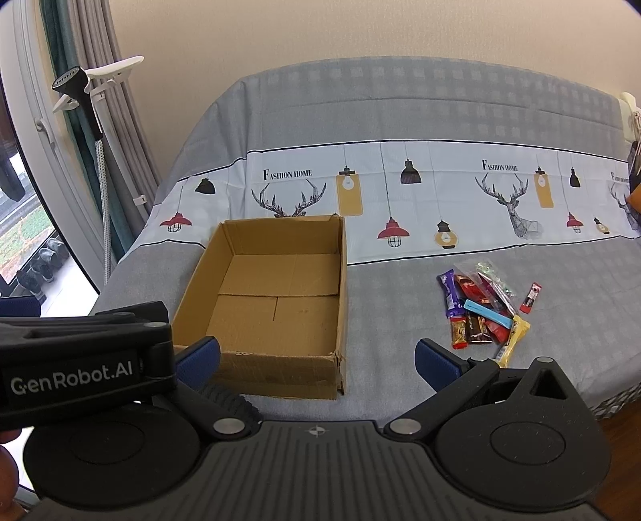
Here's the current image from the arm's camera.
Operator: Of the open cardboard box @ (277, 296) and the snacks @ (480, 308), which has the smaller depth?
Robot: The snacks.
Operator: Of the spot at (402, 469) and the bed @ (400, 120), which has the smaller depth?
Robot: The spot at (402, 469).
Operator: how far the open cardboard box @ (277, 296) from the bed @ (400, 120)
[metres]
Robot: About 0.568 metres.
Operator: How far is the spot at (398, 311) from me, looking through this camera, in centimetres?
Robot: About 58.9 centimetres.
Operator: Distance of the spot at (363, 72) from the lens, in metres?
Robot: About 0.703 metres.
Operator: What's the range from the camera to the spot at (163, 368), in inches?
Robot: About 2.9 inches.
